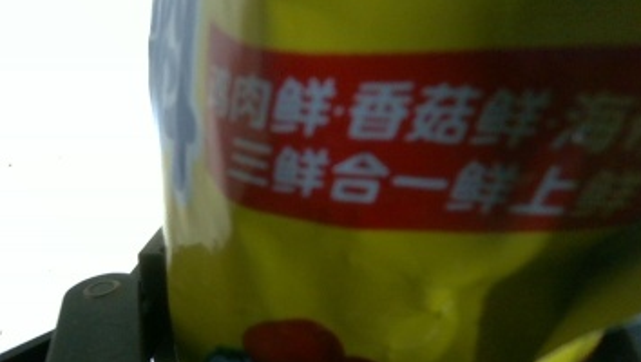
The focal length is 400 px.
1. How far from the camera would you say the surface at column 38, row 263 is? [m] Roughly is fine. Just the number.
0.25
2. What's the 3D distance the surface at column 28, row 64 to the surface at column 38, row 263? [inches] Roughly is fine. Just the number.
5
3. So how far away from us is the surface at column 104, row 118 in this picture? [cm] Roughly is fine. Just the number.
28
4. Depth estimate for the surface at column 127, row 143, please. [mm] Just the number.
324
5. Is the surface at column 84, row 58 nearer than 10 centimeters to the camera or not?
No
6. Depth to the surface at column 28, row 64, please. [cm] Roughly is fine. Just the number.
20
